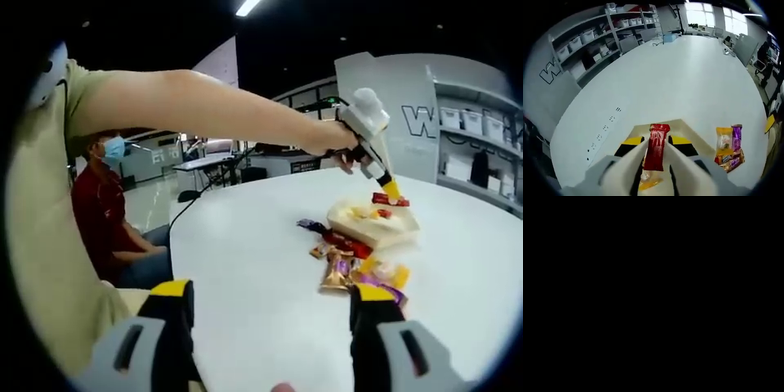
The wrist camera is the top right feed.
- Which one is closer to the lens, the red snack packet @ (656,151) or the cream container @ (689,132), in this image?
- Closer: the red snack packet
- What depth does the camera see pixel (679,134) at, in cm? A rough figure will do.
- 18 cm.
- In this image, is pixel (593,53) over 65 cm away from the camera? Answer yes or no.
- Yes
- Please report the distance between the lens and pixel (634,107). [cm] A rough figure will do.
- Its depth is about 28 cm.
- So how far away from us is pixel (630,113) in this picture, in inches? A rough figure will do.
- Pixel (630,113) sits about 10 in away.
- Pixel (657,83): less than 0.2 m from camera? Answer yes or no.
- No
